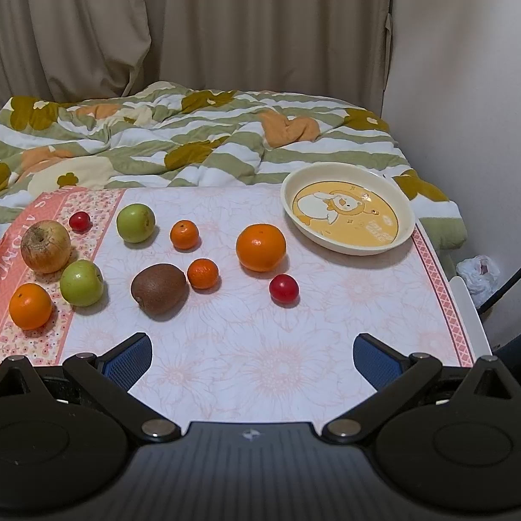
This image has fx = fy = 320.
Q: From this photo, how wide is the small red fruit located at (284,289)?
A) 11.1 cm
B) 3.4 cm
C) 5.0 cm
D) 7.4 cm
A: B
Q: Tell me the distance from the viewpoint to the bowl located at (350,209).
A) 46.4 cm
B) 22.2 cm
C) 10.6 cm
A: A
Q: Tell me how far it is between the small red fruit located at (284,289) and the bowl located at (350,209).
A) 39.4 cm
B) 19.9 cm
A: B
